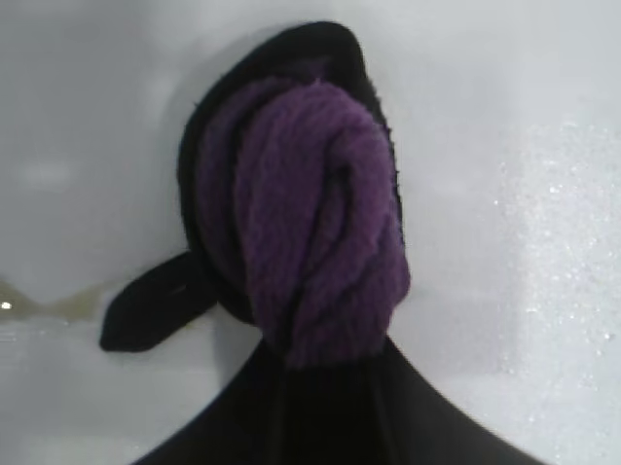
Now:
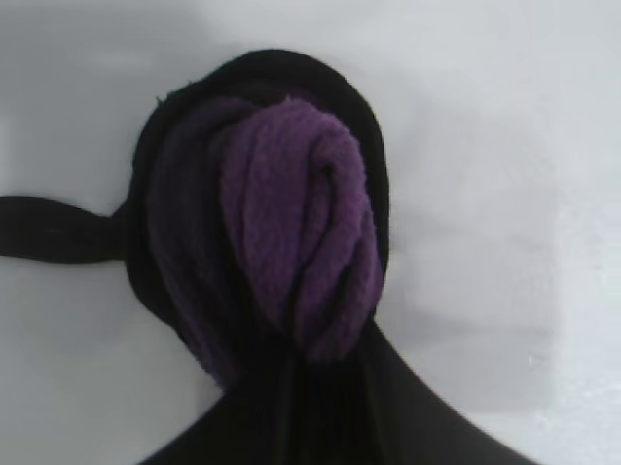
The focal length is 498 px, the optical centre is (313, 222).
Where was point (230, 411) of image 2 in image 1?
on the gripper
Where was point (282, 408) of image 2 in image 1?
on the gripper
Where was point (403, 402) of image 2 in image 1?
on the gripper
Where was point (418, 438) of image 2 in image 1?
on the gripper
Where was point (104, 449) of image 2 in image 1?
out of view
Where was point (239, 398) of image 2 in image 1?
on the gripper
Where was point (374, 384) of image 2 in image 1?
on the gripper
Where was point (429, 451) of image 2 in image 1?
on the gripper
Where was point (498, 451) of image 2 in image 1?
on the gripper
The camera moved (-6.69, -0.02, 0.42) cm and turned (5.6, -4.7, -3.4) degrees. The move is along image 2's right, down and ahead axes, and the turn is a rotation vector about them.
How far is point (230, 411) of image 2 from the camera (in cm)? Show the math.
In image 1: it moves with the camera, so can't triangulate
Depth by eye ≈ 7.8 cm
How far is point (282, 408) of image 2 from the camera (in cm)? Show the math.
In image 1: it moves with the camera, so can't triangulate
Depth by eye ≈ 7.9 cm
